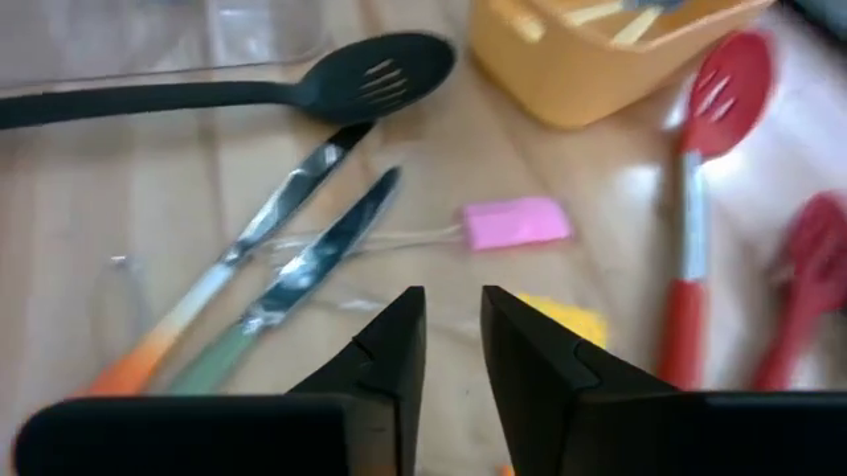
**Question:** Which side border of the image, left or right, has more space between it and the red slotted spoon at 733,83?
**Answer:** left

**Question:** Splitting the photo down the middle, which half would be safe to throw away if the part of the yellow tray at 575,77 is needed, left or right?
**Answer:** left

